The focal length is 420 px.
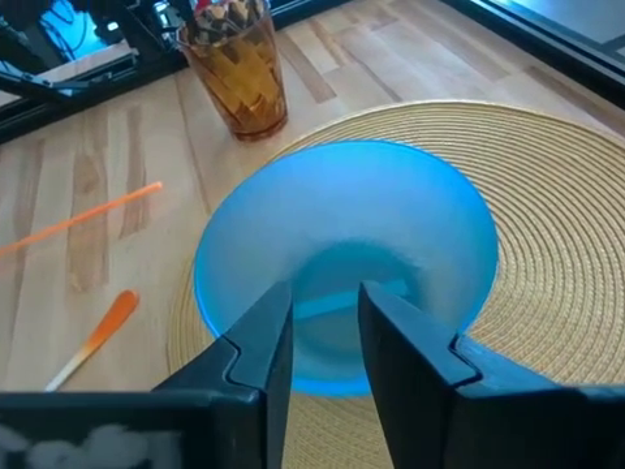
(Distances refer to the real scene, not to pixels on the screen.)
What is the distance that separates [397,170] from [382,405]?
22.1 centimetres

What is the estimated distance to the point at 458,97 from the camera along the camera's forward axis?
40.8 centimetres

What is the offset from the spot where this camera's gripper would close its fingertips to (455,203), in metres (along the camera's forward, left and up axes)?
(0.151, -0.080, 0.037)

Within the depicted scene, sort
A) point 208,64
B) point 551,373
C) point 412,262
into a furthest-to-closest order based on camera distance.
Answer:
point 208,64, point 412,262, point 551,373

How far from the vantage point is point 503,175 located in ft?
1.099

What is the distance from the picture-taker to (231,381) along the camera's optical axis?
6.0cm

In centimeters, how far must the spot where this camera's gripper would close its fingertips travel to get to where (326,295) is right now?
19.4

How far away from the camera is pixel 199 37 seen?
1.195ft

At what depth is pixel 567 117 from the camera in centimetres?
36.0

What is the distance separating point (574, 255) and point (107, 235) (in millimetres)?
383

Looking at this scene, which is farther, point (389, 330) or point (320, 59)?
point (320, 59)

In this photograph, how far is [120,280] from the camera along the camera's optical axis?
0.354 m

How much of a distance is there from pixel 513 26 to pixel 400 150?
263 millimetres

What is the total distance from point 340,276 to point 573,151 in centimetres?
20.6

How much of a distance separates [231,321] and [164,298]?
0.110 m

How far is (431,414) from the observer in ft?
0.217

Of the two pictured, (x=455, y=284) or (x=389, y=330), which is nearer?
(x=389, y=330)

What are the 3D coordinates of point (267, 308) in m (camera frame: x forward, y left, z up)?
(0.087, 0.009, -0.015)

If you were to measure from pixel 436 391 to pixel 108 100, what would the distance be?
2.037 ft

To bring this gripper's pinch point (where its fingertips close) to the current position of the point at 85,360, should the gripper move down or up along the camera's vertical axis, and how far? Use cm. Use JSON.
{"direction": "down", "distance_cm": 7.7}

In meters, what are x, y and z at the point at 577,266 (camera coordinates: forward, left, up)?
(0.275, -0.169, -0.020)

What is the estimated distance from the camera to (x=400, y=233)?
12.17 inches

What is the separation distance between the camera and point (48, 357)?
1.045ft

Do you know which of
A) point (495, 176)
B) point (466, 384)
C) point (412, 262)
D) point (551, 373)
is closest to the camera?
point (466, 384)

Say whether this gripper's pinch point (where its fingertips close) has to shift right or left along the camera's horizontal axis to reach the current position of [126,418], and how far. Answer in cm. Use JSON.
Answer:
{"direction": "left", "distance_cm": 2.1}

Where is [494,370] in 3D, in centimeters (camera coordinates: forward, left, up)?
(6.4, -2.7, -2.0)

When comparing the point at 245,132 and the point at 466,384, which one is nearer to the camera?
the point at 466,384
